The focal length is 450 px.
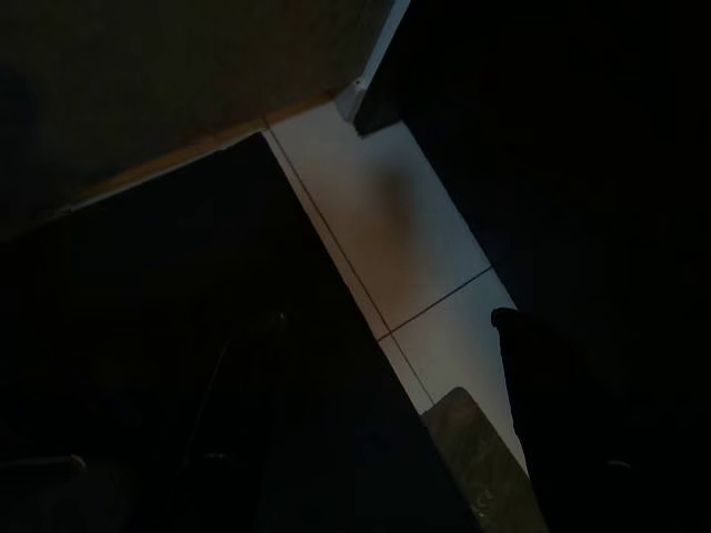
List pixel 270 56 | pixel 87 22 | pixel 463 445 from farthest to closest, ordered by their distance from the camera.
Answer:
pixel 463 445, pixel 270 56, pixel 87 22

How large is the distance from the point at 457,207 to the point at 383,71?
0.275 metres

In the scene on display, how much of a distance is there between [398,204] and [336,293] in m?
0.207

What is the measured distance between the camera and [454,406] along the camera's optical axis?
2.379 feet

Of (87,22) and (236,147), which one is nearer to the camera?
(87,22)

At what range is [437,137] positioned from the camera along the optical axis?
2.551 feet

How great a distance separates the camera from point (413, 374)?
730 mm

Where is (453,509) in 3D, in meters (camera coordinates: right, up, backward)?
(0.140, -0.384, -0.661)

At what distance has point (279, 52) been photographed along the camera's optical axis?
573 millimetres

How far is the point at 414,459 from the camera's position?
2.210ft

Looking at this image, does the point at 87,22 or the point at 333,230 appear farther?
the point at 333,230

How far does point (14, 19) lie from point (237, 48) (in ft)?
0.723

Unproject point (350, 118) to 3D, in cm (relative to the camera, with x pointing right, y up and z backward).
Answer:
(-1.7, 24.6, -81.2)

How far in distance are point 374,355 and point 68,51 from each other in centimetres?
54.9

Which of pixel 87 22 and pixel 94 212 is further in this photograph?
pixel 94 212

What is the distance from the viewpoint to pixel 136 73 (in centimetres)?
48.2

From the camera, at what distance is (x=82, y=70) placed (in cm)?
44.0

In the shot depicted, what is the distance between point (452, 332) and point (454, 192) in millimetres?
250

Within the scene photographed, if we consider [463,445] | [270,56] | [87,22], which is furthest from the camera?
[463,445]

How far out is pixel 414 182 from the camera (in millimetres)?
837

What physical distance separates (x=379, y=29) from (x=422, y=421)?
59.2cm

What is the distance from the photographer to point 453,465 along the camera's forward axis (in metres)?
0.690

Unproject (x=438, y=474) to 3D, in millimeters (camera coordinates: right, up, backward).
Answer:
(119, -338, -673)
